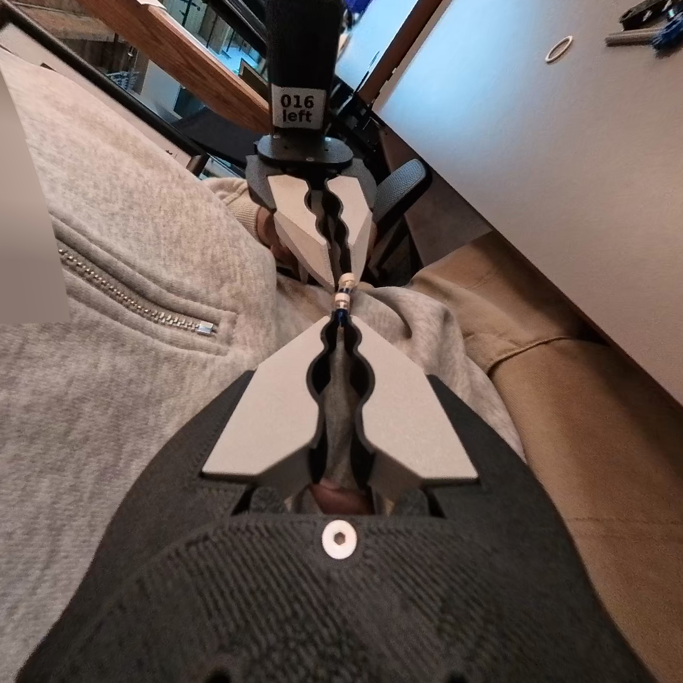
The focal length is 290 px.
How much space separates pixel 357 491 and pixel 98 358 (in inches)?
4.61

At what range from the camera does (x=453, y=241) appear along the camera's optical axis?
60.8 centimetres

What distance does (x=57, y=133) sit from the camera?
149mm

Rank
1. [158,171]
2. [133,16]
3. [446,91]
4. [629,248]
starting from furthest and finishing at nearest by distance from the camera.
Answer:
[133,16], [446,91], [158,171], [629,248]

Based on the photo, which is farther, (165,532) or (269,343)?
(269,343)

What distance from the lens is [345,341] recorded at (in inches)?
5.07

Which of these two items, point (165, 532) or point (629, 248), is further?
point (629, 248)

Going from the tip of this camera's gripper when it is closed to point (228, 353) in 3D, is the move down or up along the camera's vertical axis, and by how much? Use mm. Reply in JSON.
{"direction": "down", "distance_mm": 19}

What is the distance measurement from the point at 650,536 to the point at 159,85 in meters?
6.235

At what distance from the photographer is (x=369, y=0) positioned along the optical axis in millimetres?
1380

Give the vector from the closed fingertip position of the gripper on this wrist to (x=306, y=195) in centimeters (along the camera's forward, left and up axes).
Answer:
(3.5, 2.3, 8.1)

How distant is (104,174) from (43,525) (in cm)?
15.9

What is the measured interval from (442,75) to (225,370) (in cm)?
46.6

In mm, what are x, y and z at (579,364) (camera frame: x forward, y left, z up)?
(144, -119, -11)

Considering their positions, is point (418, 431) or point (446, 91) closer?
point (418, 431)

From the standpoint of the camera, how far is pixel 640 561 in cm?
11.1

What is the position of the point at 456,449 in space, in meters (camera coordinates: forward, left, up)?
(0.070, -0.028, -0.026)

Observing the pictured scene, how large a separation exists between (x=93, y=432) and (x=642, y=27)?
13.36 inches

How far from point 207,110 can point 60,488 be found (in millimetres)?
1487

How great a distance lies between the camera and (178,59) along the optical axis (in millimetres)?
1343

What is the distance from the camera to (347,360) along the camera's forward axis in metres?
0.153

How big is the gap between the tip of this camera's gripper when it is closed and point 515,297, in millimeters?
127

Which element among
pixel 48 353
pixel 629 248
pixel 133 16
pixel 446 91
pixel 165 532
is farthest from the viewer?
pixel 133 16

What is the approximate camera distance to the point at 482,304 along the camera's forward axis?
0.639 ft

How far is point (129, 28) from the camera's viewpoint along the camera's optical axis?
1267mm

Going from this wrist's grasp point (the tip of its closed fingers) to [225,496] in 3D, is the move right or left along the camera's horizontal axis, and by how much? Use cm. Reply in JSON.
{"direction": "left", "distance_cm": 2.4}

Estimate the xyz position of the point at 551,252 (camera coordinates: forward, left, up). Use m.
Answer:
(0.151, -0.111, 0.047)
